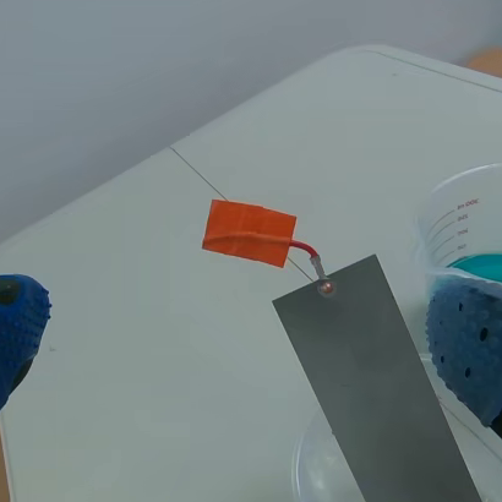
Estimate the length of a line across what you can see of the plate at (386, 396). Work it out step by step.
Actual size: about 4.4 cm
Edges: (343, 453), (441, 410)
Apparent size = sqrt((441 - 343)^2 + (453 - 410)^2) = 107 px
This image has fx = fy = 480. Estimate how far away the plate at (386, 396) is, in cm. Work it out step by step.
Distance = focal length * actual size / apparent size = 480 * 4.4 / 107 = 19.7 cm
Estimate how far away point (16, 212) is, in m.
0.68
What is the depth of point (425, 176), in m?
0.39
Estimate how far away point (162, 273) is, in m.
0.42
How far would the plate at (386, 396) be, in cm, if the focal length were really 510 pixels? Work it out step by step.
Distance = focal length * actual size / apparent size = 510 * 4.4 / 107 = 21.0 cm
